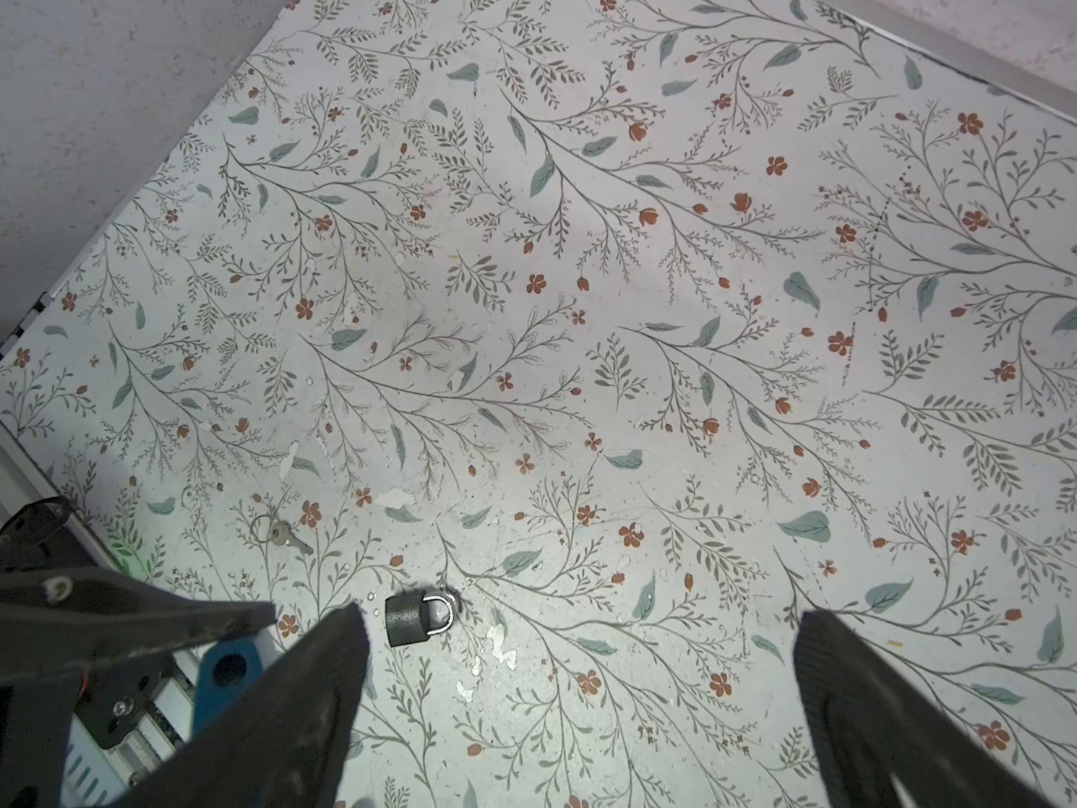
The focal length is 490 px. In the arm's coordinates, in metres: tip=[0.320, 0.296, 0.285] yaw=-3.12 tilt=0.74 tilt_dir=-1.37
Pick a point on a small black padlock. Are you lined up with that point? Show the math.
Small black padlock: at (412, 617)
Going straight down, the gripper lands at: (638, 537)
Gap right in the image ≈ -0.162 m
Gap up in the image ≈ -0.052 m
Image right, in the arm's axes = (cos(yaw), sin(yaw)) = (cos(-3.12), sin(-3.12)) = (-1.000, -0.022)
Image up, in the arm's axes = (-sin(yaw), cos(yaw)) = (0.022, -1.000)
Move = gap right × image right + gap up × image up = -0.162 × (-1.000, -0.022) + (-0.052) × (0.022, -1.000) = (0.161, 0.056) m
New position = tip + move = (0.320, 0.296) + (0.161, 0.056) = (0.481, 0.352) m
Length of the move = √(0.161² + 0.056²) = 0.170 m
Lined up (within 0.02 m)? 0.170 ≥ 0.02, so no
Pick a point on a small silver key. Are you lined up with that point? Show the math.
Small silver key: at (282, 534)
Going straight down, the gripper lands at: (638, 537)
Gap right in the image ≈ -0.283 m
Gap up in the image ≈ 0.000 m
Image right, in the arm's axes = (cos(yaw), sin(yaw)) = (cos(-3.12), sin(-3.12)) = (-1.000, -0.022)
Image up, in the arm's axes = (-sin(yaw), cos(yaw)) = (0.022, -1.000)
Move = gap right × image right + gap up × image up = -0.283 × (-1.000, -0.022) + 0.000 × (0.022, -1.000) = (0.283, 0.006) m
New position = tip + move = (0.320, 0.296) + (0.283, 0.006) = (0.603, 0.302) m
Length of the move = √(0.283² + 0.006²) = 0.283 m
Lined up (within 0.02 m)? 0.283 ≥ 0.02, so no
